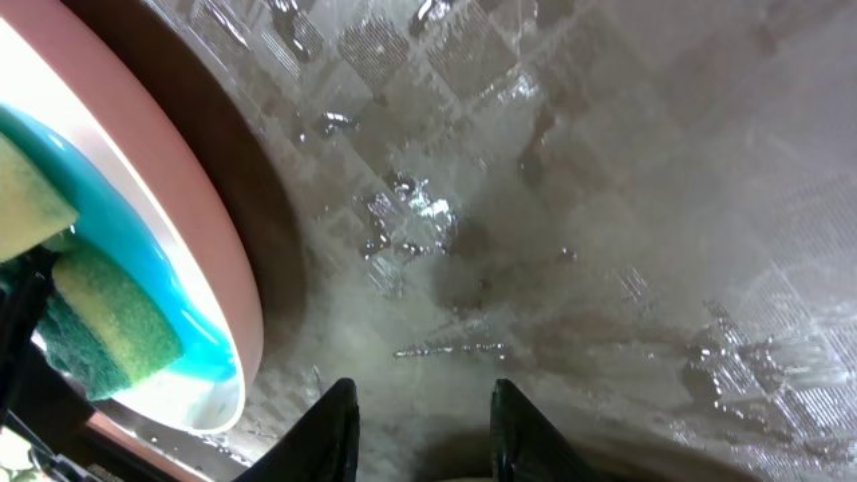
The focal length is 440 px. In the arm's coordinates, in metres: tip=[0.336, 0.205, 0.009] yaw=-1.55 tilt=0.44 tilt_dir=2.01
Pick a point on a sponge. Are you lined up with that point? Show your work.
Sponge: pixel (36, 213)
Where the gripper would land: (452, 341)
Error right in the image ≈ -0.135 m
Error up in the image ≈ 0.013 m
Image right, in the arm's axes = (cos(yaw), sin(yaw)) = (cos(-1.55), sin(-1.55)) = (0.021, -1.000)
Image up, in the arm's axes = (-sin(yaw), cos(yaw)) = (1.000, 0.021)
Move = error right * image right + error up * image up = -0.135 * (0.021, -1.000) + 0.013 * (1.000, 0.021) = (0.010, 0.135) m
Goal = tip + move = (0.336, 0.205) + (0.010, 0.135) = (0.346, 0.340) m
Length of the move = sqrt(0.010^2 + 0.135^2) = 0.135 m
Lined up (within 0.02 m)? 0.135 >= 0.02, so no
